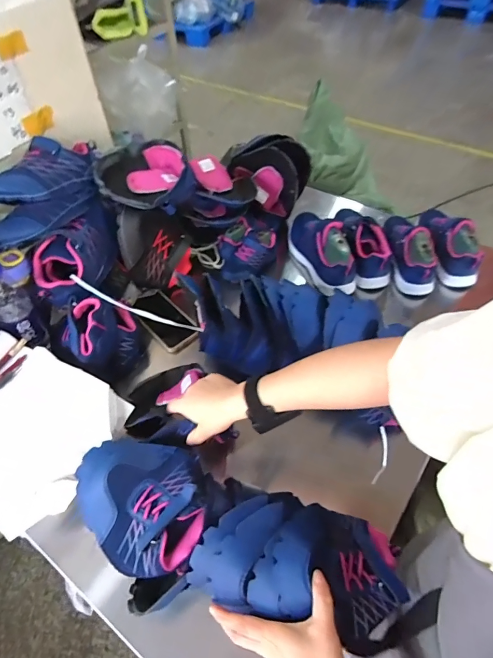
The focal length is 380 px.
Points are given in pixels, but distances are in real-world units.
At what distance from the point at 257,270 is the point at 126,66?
0.704 m

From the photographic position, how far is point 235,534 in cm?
40.3

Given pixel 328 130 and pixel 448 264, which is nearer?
pixel 448 264

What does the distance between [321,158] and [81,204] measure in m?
1.197

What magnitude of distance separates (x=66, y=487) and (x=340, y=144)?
1.638 metres

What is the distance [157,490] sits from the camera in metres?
0.482

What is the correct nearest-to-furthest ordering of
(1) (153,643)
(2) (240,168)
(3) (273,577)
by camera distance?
(3) (273,577) → (1) (153,643) → (2) (240,168)

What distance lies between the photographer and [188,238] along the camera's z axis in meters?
0.830

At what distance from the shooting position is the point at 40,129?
68.3cm

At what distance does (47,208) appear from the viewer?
0.645 meters

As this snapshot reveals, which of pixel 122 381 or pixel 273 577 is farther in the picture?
pixel 122 381

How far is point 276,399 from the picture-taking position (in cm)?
45.8

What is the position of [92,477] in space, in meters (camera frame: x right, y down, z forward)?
(-0.209, 0.202, 0.493)

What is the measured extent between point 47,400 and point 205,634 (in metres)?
0.395

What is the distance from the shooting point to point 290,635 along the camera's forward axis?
1.208 feet

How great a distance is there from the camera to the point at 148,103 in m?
1.043

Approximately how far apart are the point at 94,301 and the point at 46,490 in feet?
1.022

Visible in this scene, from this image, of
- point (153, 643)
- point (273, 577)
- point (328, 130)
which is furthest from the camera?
point (328, 130)

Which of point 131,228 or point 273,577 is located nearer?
point 273,577

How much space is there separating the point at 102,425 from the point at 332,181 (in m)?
1.411

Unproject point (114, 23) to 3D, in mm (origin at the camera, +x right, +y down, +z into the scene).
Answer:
(-318, -725, 955)

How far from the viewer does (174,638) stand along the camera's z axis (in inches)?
18.02

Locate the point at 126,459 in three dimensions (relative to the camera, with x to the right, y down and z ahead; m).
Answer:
(-0.163, 0.177, 0.497)
